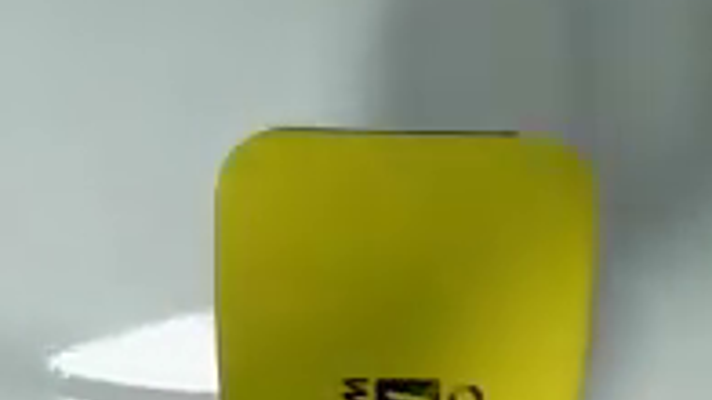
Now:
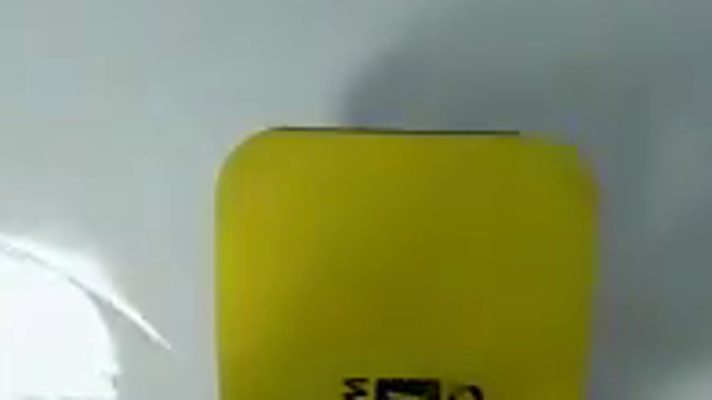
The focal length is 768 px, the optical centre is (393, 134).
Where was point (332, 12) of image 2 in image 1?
out of view
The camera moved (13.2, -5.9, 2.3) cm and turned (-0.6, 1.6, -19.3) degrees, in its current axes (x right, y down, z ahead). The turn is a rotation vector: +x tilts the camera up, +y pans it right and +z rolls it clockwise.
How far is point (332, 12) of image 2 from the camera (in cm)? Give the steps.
Same point in image 1: out of view, so can't triangulate
Depth by eye ≈ 14.2 cm
